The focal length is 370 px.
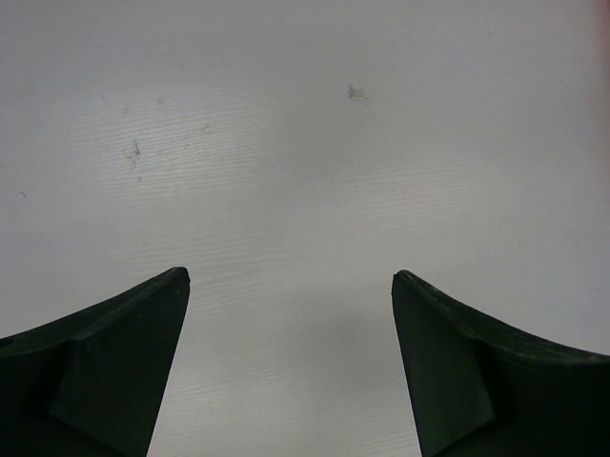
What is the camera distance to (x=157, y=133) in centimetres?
30.7

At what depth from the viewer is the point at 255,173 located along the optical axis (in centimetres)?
31.7

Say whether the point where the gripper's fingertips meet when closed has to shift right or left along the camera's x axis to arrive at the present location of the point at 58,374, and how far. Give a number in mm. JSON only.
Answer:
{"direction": "left", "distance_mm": 42}

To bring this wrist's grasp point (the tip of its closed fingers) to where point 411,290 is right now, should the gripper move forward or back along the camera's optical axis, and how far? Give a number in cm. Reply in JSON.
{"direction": "back", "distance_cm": 2.6}

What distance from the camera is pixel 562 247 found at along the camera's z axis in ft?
1.163

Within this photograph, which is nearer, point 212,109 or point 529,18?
point 212,109

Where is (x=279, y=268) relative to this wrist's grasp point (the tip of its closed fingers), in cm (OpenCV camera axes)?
(-1.3, 1.2, 17.3)

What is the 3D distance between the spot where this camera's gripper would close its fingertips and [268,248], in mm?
173

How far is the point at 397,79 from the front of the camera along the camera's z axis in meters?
0.330

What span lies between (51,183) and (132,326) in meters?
0.259

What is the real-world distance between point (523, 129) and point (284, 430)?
1.159ft

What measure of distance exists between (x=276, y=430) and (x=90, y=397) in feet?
0.924

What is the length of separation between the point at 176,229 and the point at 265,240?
0.244 ft

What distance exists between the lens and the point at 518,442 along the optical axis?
6.6cm

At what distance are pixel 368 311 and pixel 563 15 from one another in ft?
1.093

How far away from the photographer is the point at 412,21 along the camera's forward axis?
33.0 centimetres

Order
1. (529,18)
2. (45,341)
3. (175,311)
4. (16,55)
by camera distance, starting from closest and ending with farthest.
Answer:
(45,341)
(175,311)
(16,55)
(529,18)

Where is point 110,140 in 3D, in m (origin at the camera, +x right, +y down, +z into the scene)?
(-0.156, -0.077, 0.302)

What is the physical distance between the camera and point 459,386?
0.085m

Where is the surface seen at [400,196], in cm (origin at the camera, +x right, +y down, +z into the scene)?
(8.9, -3.4, 33.4)

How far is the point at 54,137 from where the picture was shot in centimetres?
29.7

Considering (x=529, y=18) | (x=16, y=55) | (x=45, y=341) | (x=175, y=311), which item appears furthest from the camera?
(x=529, y=18)

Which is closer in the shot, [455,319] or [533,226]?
[455,319]

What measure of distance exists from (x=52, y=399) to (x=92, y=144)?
28.2 centimetres

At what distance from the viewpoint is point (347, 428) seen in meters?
0.334

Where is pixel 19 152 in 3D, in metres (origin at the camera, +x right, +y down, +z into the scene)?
(-0.225, -0.065, 0.294)

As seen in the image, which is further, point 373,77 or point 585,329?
point 585,329
